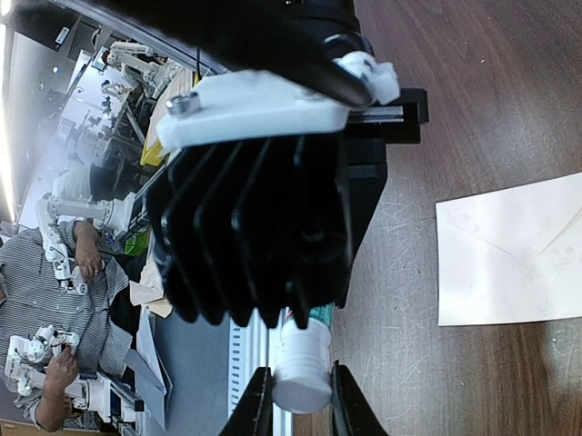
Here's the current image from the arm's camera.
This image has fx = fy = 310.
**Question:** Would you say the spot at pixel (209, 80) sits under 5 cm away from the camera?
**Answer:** No

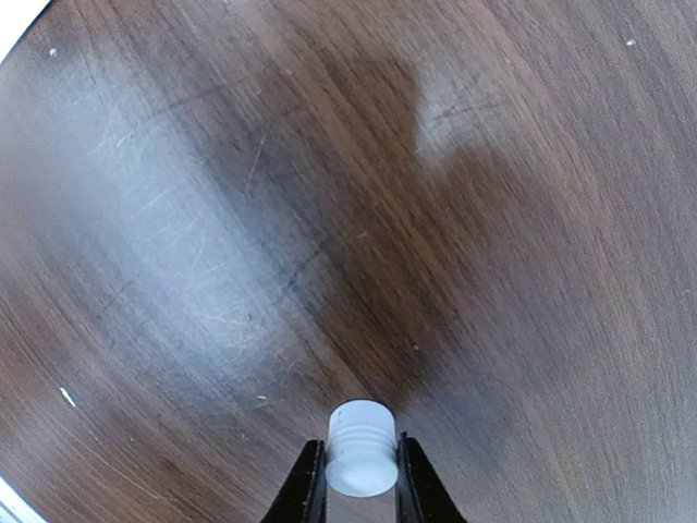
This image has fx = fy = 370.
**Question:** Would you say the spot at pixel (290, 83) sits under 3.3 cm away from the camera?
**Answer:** No

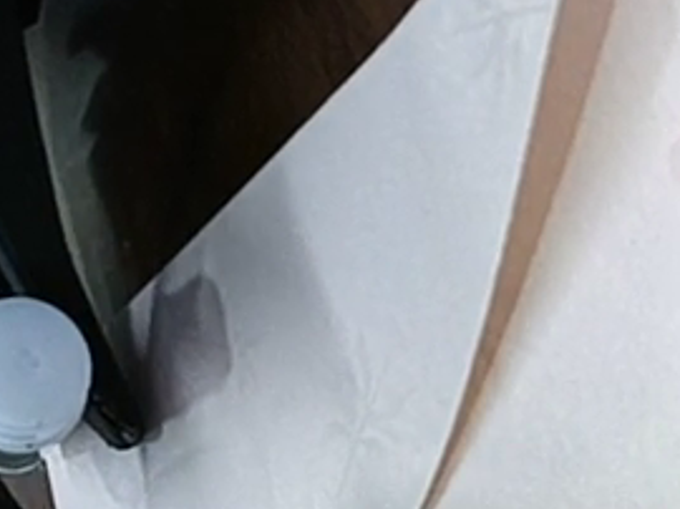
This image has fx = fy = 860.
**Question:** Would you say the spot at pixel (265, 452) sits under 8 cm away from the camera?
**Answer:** No

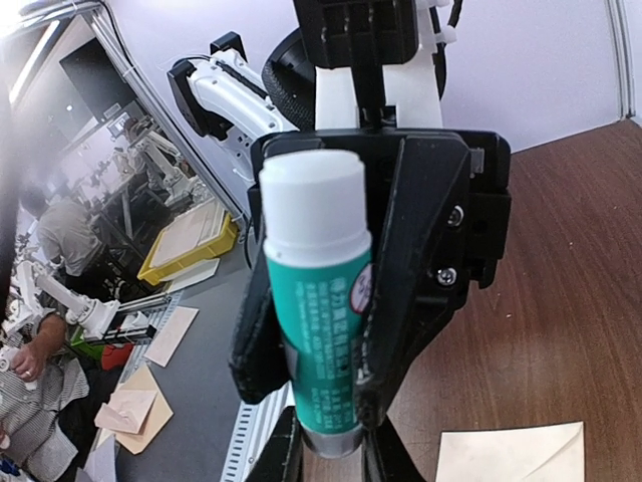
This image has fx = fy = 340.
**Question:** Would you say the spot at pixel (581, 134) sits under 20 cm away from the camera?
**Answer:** No

